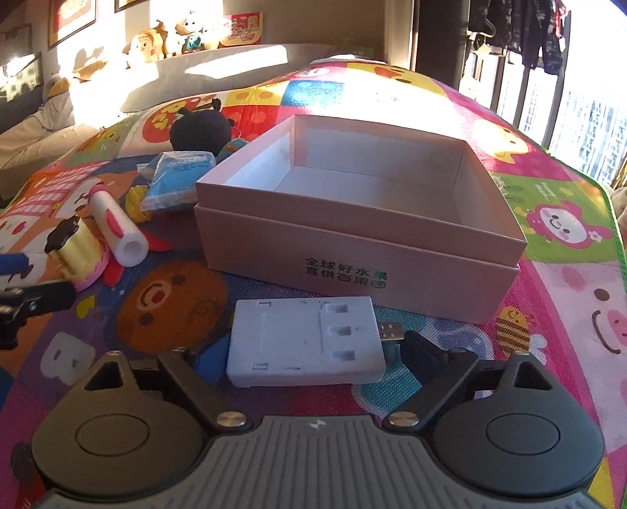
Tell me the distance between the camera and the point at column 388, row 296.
173 millimeters
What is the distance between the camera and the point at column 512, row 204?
299 millimeters
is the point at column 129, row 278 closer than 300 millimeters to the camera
yes
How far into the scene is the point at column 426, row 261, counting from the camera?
150 millimeters
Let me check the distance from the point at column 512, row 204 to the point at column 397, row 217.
262 millimeters
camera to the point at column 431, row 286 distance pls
160 millimeters
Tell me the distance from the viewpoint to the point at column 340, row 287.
179 millimeters
